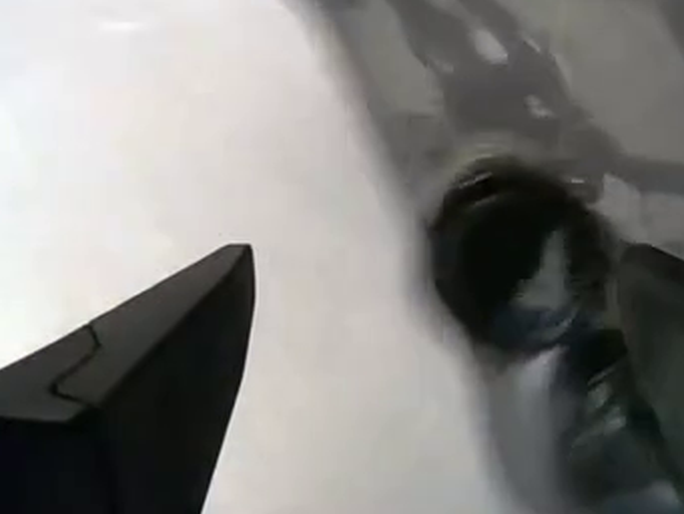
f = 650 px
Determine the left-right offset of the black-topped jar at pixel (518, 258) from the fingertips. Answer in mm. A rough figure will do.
41 mm to the right
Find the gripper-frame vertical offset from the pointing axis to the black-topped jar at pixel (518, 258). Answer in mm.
64 mm down
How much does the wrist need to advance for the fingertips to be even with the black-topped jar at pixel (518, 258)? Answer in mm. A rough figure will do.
approx. 127 mm
